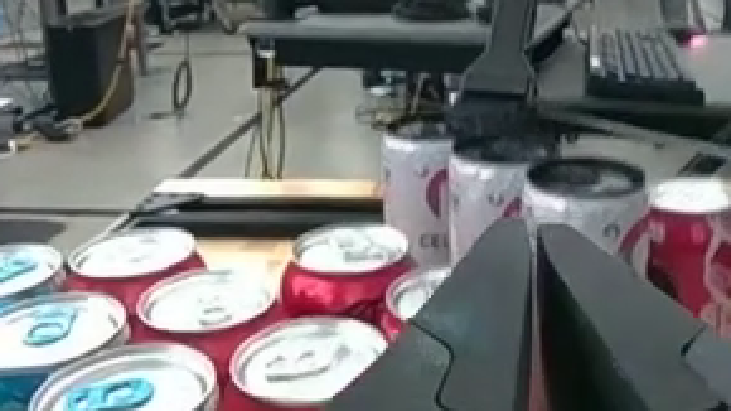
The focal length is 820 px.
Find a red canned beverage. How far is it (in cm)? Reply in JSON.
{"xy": [341, 271], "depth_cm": 34.5}
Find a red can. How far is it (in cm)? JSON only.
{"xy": [694, 268], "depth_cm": 41.5}
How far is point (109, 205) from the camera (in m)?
3.184
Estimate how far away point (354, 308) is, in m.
0.327
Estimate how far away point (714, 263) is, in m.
0.414
